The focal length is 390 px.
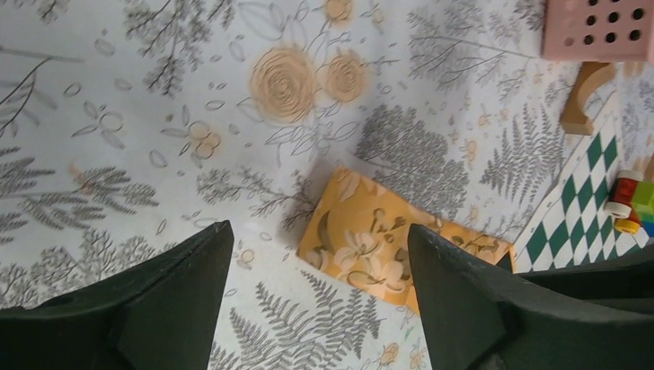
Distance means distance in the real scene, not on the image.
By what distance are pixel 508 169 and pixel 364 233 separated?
21.8cm

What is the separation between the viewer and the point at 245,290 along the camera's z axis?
21.3cm

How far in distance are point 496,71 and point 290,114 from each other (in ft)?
0.65

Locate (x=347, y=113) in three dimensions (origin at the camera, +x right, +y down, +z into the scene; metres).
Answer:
(0.012, -0.043, 0.231)

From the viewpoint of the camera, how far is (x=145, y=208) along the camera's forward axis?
0.17 m

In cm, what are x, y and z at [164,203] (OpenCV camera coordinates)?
(-7.5, 0.9, 17.7)

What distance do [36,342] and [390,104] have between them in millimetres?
227

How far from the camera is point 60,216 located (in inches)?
6.05

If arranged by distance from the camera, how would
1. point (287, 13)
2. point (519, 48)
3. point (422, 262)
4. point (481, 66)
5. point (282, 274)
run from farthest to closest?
point (519, 48) → point (481, 66) → point (282, 274) → point (287, 13) → point (422, 262)

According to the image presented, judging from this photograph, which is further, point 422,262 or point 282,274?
point 282,274

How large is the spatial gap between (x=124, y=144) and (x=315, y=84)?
10.2cm

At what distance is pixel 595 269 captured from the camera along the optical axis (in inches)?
7.23

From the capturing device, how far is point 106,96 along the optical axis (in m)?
0.15

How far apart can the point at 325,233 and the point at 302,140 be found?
0.176 ft

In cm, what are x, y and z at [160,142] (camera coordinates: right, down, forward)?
(-7.4, -1.9, 17.1)

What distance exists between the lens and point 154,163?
0.17 meters

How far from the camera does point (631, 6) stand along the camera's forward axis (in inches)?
11.29

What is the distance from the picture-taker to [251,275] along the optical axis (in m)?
0.21

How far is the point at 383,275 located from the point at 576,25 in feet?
0.92

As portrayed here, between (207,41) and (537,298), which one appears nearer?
(537,298)

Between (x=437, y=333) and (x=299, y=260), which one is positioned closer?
(x=437, y=333)

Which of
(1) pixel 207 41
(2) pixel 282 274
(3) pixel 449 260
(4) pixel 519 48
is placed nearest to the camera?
(3) pixel 449 260

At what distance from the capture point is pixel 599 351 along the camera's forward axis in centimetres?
4.9
